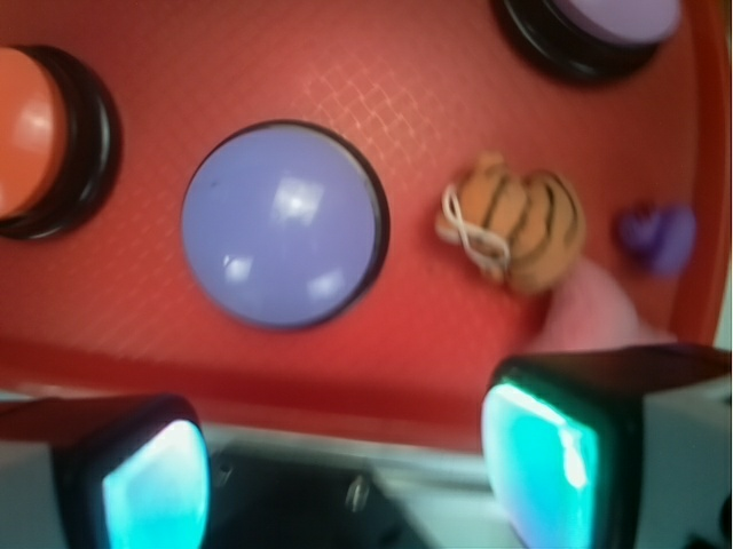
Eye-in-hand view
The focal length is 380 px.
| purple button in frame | yes |
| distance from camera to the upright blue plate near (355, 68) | not in frame |
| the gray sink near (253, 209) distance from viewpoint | not in the image |
